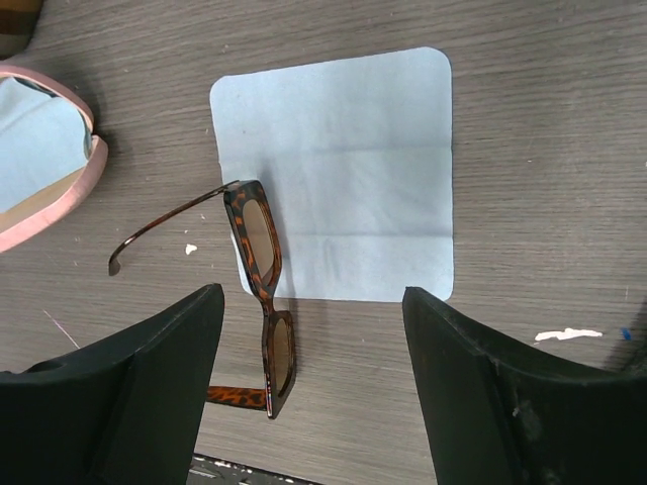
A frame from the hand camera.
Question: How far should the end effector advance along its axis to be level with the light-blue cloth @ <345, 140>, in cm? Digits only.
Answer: 10.1

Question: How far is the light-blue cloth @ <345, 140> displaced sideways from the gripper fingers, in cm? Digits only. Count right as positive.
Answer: 1.7

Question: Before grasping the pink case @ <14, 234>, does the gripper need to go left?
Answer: Yes.

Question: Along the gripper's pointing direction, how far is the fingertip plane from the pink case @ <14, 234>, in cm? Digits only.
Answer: 8.6

